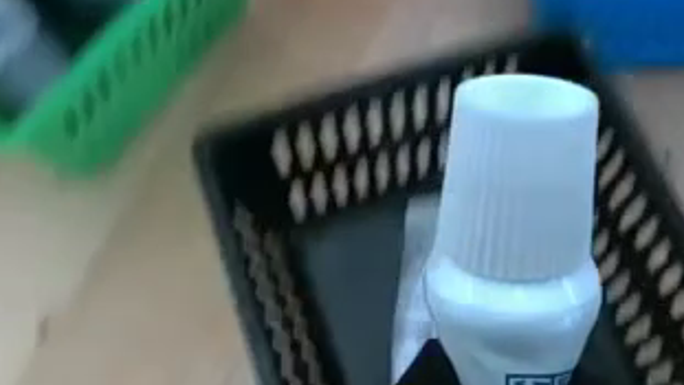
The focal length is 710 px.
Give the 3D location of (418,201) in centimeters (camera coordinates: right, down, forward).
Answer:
(2.7, 0.3, 24.4)

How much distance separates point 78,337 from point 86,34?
0.106 meters

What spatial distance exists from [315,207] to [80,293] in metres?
0.082

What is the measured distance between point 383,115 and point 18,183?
0.445ft

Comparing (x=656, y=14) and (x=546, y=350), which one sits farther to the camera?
(x=656, y=14)

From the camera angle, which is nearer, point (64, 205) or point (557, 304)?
point (557, 304)

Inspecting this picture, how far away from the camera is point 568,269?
0.084 m

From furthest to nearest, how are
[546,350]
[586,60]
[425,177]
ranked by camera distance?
[425,177], [586,60], [546,350]

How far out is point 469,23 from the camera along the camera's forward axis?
276 mm

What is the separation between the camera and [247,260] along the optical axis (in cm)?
19.2

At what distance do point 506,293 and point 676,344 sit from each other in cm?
12.9

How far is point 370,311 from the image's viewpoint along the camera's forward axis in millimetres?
231

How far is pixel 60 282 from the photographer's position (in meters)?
0.245

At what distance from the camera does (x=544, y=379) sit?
3.14 inches

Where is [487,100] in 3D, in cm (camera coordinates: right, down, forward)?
(1.7, -1.1, 8.4)

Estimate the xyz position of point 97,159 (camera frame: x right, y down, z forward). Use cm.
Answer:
(-8.1, -1.1, 25.0)

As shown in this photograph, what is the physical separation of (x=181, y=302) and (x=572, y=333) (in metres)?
0.177

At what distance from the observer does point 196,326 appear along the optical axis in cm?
23.5

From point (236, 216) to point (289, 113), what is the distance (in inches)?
1.28

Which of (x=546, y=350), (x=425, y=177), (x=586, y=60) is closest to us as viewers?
(x=546, y=350)

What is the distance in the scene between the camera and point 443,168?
0.236 meters

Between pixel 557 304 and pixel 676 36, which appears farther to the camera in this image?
pixel 676 36

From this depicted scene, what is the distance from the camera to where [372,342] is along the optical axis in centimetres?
22.7
